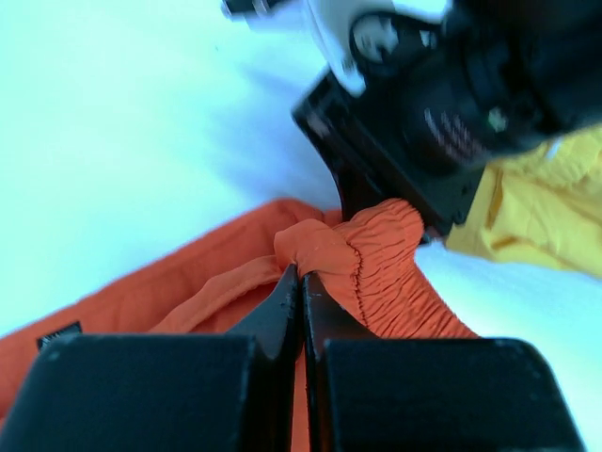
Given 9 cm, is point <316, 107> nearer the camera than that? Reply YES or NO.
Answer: NO.
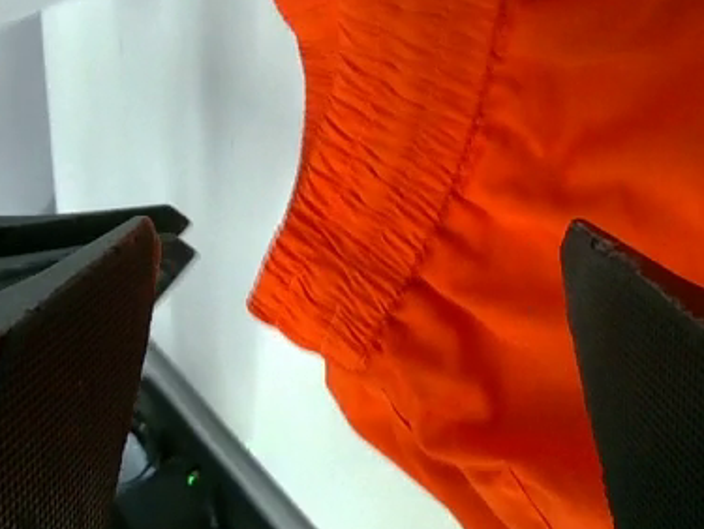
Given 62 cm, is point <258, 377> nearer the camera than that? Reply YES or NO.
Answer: YES.
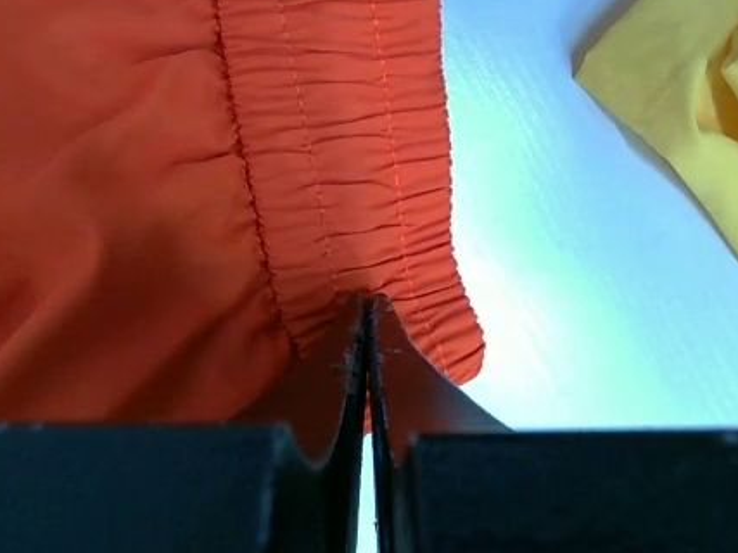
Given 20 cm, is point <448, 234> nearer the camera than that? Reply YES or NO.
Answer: YES.
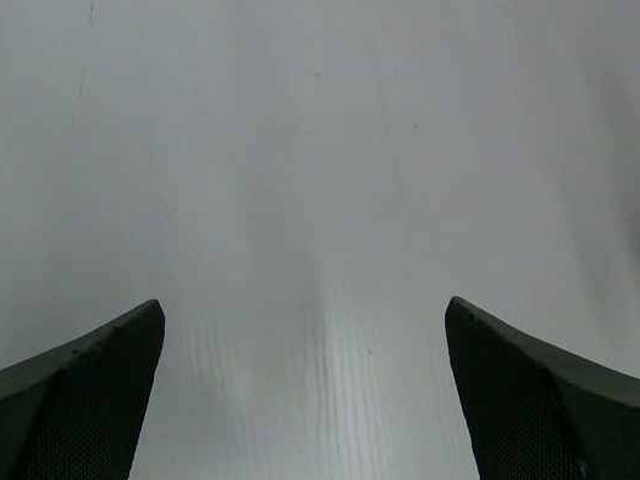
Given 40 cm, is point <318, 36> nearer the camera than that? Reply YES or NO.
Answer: YES.
